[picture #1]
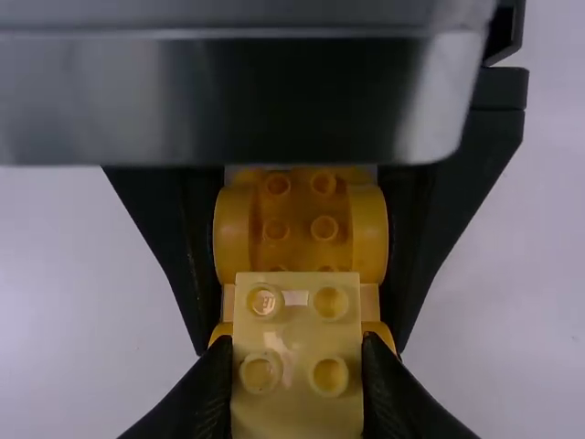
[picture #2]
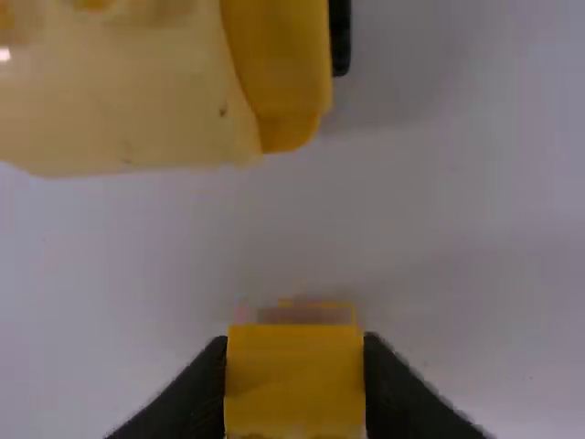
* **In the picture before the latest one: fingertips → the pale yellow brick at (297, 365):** 1.0 cm
